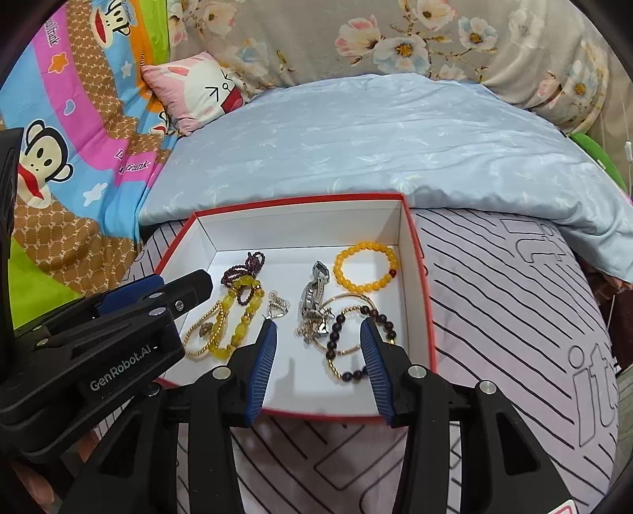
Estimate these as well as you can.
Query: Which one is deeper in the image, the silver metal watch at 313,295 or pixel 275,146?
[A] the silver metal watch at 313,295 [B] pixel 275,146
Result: B
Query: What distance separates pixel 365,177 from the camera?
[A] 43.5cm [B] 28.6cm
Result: B
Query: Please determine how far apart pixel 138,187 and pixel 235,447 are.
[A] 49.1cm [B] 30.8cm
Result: A
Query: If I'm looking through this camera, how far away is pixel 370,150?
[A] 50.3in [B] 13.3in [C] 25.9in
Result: B
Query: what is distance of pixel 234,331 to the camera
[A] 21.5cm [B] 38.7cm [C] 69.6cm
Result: A
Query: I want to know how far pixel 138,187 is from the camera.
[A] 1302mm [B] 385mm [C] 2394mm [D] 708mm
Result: B
